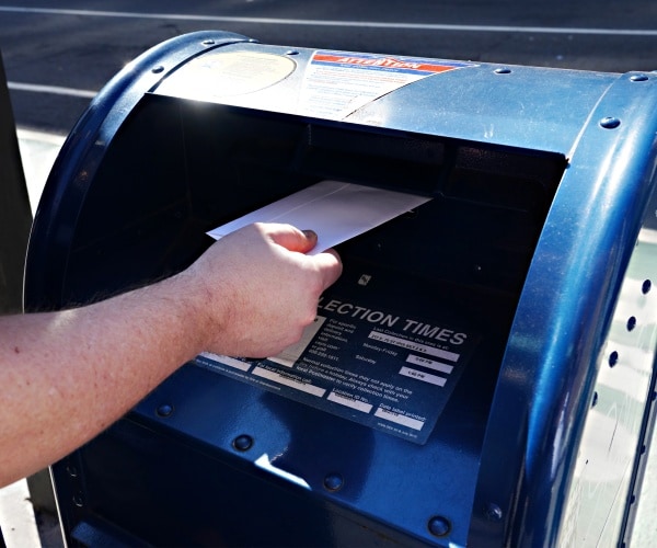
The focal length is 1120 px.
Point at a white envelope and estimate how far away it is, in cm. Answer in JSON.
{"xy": [331, 212], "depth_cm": 98.9}
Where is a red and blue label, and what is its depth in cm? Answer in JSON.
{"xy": [385, 63], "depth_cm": 102.5}
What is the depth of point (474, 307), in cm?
101.1
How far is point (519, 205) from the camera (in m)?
0.96
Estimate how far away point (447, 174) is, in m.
0.97
